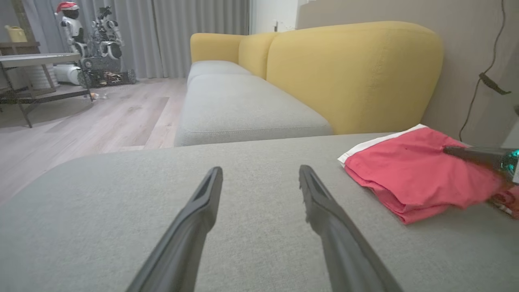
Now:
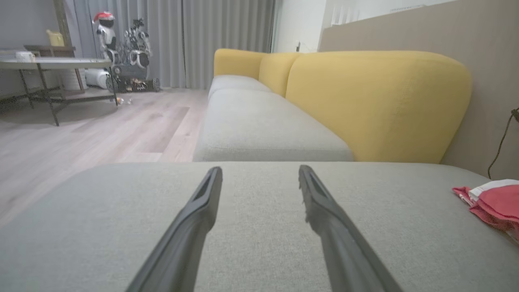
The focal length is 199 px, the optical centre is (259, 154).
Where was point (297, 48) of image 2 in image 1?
[275, 28]
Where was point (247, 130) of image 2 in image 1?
[226, 113]
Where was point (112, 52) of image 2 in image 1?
[81, 44]
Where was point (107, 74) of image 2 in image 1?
[77, 68]
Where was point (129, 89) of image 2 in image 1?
[104, 83]
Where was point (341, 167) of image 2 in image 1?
[319, 140]
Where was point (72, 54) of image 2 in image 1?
[37, 50]
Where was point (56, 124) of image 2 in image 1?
[29, 125]
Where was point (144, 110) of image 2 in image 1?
[121, 104]
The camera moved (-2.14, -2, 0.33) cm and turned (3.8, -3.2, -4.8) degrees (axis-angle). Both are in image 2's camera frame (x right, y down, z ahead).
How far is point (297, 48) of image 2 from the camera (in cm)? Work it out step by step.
Same point in image 1: (275, 28)
Lens distortion: small
Without the rotation = (275, 28) rotated by (-3.8, 3.2, 4.8) degrees = (295, 47)
Parallax in x = 295 - 297 = -2 px, too small to triangulate
Depth by eye ≈ 221.1 cm
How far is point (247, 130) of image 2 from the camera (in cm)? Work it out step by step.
Same point in image 1: (226, 113)
Lens distortion: small
Without the rotation = (226, 113) rotated by (-3.8, 3.2, 4.8) degrees = (241, 125)
Parallax in x = 241 - 247 = -6 px, too small to triangulate
Depth by eye ≈ 70.3 cm
